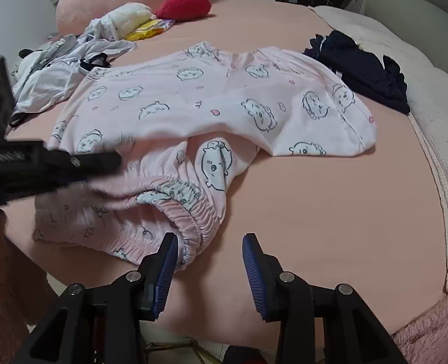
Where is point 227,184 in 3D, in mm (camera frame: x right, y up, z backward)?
(3, -2, -170)

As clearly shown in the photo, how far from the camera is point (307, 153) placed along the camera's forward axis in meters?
0.193

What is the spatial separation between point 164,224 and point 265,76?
25.0cm

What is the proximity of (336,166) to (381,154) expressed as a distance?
8.2cm

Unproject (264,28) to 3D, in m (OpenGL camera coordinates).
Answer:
(0.121, 0.424, -0.433)

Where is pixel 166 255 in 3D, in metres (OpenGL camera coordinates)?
(-0.028, -0.036, -0.093)

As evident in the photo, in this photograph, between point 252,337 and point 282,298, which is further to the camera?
point 252,337

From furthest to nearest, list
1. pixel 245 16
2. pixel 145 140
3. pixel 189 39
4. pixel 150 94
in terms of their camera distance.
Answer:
1. pixel 245 16
2. pixel 189 39
3. pixel 150 94
4. pixel 145 140

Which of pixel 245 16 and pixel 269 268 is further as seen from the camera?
pixel 245 16

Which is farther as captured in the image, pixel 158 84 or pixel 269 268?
pixel 158 84

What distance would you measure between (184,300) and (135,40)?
0.618 metres

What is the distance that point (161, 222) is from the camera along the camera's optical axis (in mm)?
147

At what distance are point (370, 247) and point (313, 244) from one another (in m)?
0.061

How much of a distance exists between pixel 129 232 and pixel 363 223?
20.7 centimetres

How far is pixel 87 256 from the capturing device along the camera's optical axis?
14.3cm

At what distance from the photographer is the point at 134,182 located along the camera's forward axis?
0.153 m

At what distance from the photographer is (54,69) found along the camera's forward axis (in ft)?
0.861

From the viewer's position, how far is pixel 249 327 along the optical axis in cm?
11.7

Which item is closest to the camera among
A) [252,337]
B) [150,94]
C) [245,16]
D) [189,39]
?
[252,337]

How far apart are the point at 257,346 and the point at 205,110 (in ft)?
0.683

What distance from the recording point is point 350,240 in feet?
0.481

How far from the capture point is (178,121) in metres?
0.177

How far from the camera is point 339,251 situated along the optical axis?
142mm
